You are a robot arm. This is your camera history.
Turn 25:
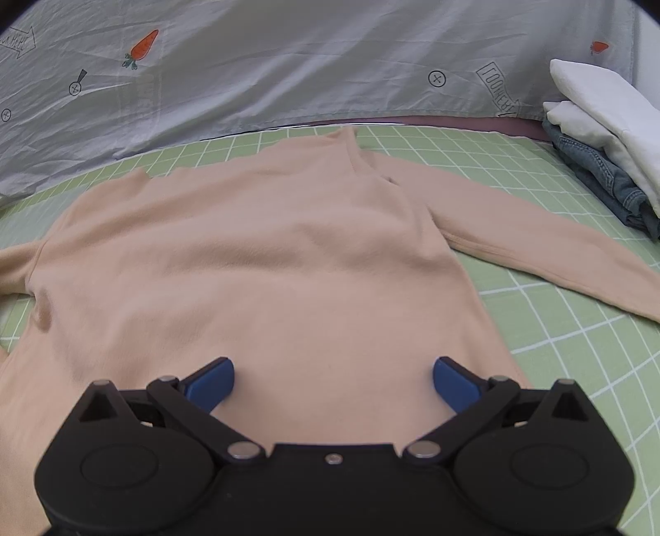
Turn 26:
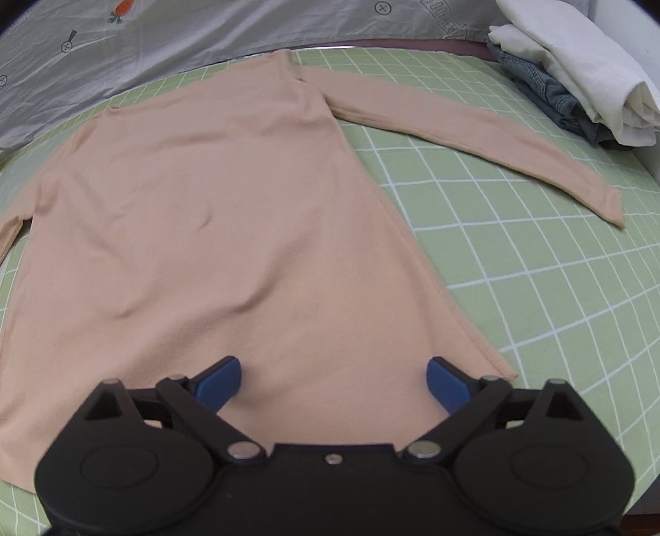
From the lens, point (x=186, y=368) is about 146 mm away.
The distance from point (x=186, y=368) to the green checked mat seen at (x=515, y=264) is 218 mm.
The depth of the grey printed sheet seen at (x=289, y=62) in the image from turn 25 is 345 mm.
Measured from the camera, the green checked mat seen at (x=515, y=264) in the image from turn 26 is 189 mm away.
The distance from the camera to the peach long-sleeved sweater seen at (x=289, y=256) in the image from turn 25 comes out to 193 mm.
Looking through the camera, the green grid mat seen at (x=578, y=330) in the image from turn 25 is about 165 mm away.
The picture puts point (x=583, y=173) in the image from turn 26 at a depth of 257 mm.
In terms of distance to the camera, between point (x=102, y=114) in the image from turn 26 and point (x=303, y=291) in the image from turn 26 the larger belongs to point (x=102, y=114) in the image from turn 26.
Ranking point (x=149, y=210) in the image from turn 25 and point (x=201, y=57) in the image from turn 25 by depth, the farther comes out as point (x=201, y=57) in the image from turn 25.
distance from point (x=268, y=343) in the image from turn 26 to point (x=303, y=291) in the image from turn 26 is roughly 36 mm
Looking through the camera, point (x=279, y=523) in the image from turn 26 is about 37 mm away.
